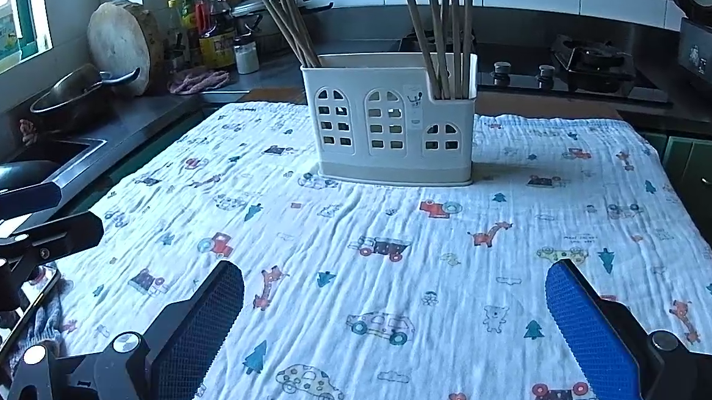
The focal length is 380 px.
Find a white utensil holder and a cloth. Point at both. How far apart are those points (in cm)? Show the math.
White utensil holder: pixel (381, 130), depth ~ 42.0 cm
Cloth: pixel (394, 380), depth ~ 22.9 cm
Difference across the image ~ 18.6 cm
Depth difference = 42.0 - 22.9 = 19.1 cm
Total distance = sqrt(difference across the image**2 + depth difference**2) = sqrt(18.6**2 + 19.1**2) = 26.7 cm
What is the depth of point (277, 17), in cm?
37.2
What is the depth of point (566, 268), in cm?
10.0
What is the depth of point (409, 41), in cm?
94.8
